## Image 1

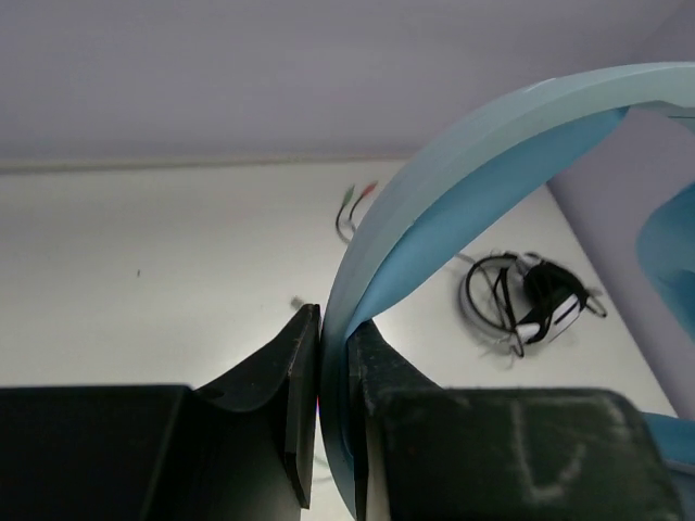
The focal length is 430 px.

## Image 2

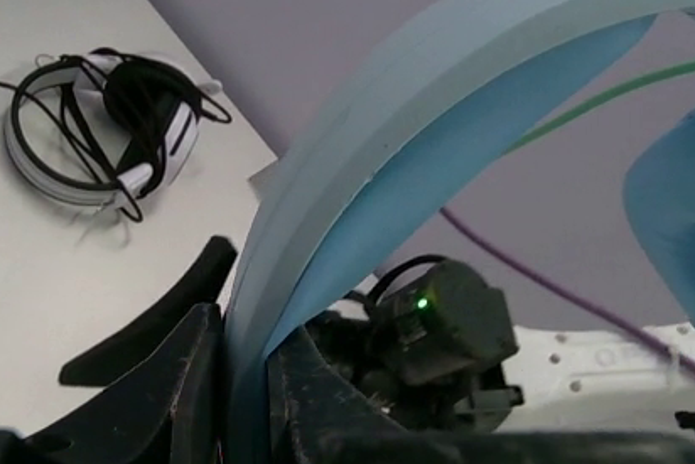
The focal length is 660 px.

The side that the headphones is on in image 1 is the right.
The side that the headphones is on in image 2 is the left.
